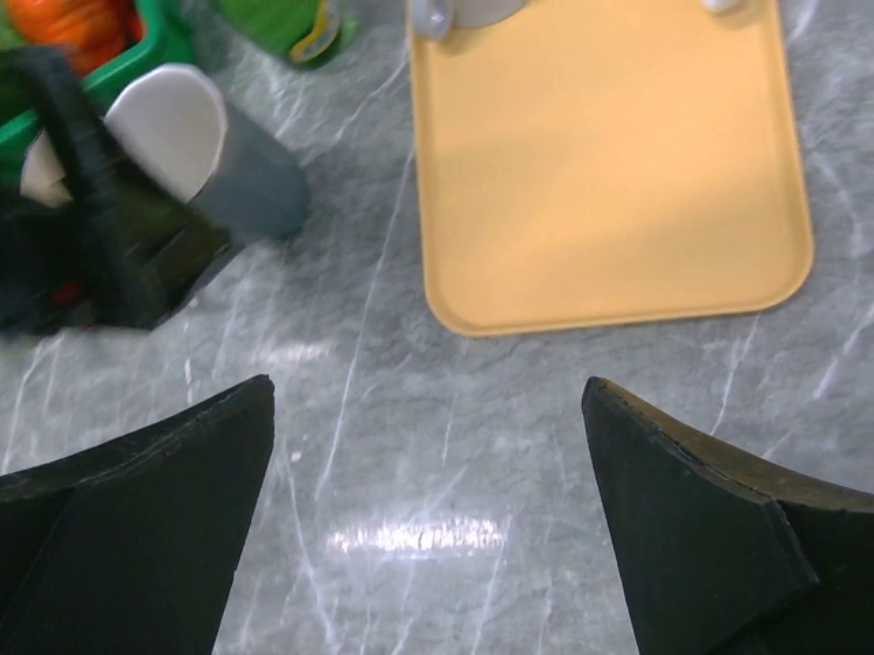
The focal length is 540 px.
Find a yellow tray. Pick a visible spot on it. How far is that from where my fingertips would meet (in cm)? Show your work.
Where the fingertips would meet: pixel (427, 391), depth ≈ 14.9 cm
Yellow tray: pixel (611, 178), depth ≈ 33.1 cm
Ahead = object depth - fingertip depth = 33.1 - 14.9 = 18.2 cm
Right of the fingertips ≈ 10.7 cm
Down from the fingertips ≈ -10.9 cm
Total distance = √(ahead² + right² + down²) = √(18.2² + 10.7² + (-10.9)²) = 23.8 cm
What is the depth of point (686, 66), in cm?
32.6
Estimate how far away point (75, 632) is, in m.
0.074
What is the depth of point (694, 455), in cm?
9.0
